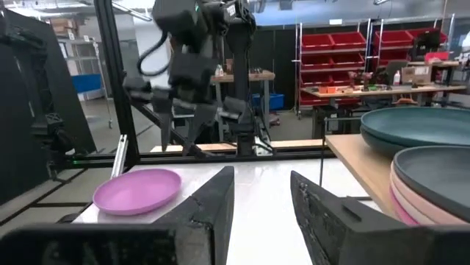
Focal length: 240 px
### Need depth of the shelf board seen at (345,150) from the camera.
Around 385 mm

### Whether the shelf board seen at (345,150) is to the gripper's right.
Yep

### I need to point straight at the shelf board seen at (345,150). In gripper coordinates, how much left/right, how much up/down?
Right by 167 mm and down by 105 mm

